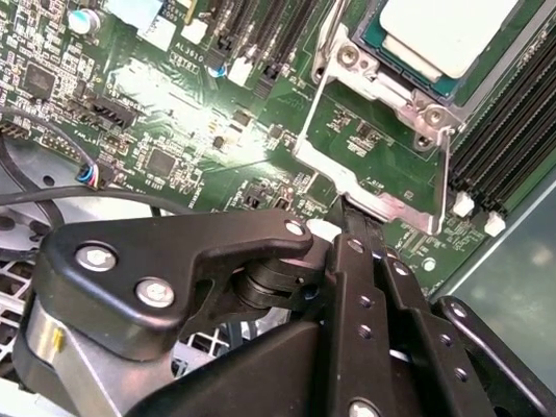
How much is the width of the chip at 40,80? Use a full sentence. The chip at 40,80 has a width of 0.012 meters.
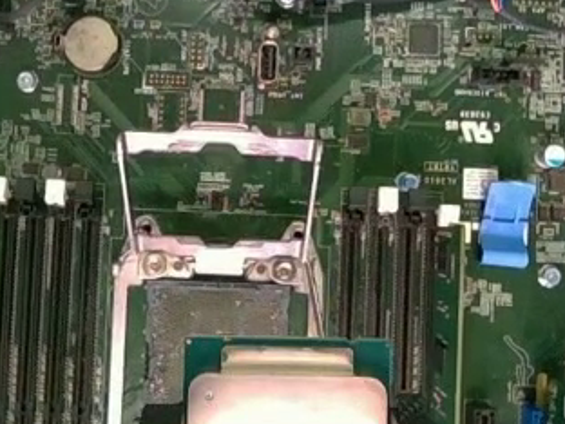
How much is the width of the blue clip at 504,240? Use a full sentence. The blue clip at 504,240 has a width of 0.016 meters.
